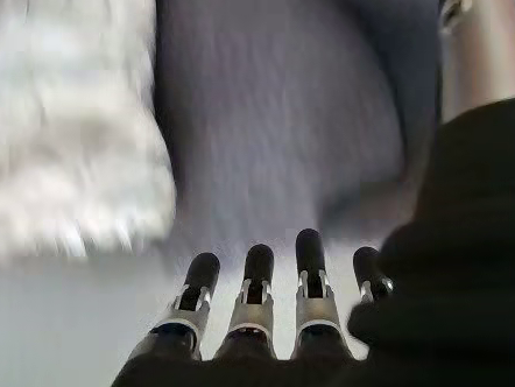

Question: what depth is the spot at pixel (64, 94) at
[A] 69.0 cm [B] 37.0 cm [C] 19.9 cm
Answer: B

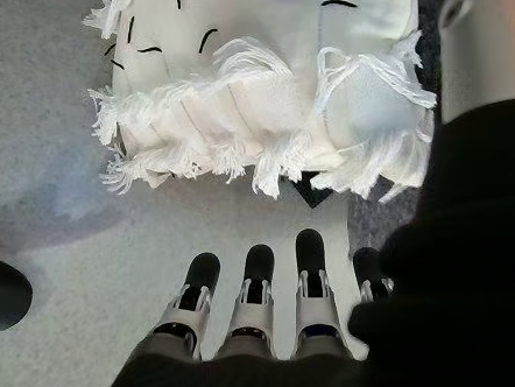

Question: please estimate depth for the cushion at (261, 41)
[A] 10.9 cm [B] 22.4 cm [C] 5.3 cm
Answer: B

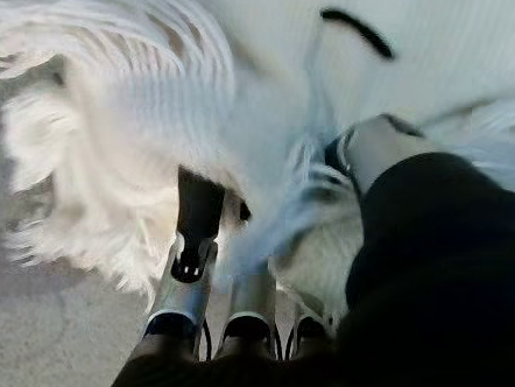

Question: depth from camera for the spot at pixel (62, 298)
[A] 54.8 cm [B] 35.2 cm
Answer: B

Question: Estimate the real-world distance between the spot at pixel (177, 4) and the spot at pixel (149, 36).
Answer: 1.0 cm

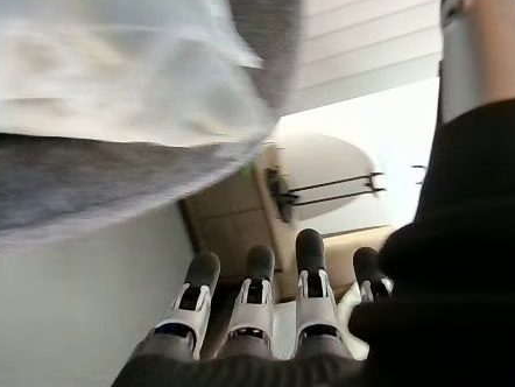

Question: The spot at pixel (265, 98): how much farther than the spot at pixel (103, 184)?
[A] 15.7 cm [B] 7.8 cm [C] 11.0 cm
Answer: A

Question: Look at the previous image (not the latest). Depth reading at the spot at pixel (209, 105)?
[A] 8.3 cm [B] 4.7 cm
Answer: A

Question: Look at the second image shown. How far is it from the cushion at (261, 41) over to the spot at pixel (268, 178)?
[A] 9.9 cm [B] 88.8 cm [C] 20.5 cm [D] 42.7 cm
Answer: A

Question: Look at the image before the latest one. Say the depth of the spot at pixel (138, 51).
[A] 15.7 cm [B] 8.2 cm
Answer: B

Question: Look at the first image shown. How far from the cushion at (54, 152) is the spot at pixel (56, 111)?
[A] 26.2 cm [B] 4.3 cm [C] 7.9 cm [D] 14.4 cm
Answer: B

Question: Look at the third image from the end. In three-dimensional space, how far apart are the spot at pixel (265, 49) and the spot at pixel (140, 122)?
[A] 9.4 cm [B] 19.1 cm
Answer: B

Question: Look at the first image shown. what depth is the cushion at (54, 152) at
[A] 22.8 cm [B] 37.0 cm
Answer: B

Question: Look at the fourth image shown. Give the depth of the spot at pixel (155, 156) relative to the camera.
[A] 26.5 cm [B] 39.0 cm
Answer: A

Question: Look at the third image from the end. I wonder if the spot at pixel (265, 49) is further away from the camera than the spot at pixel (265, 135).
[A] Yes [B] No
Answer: B

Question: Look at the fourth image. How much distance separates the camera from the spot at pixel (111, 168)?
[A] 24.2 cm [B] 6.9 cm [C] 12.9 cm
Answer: A

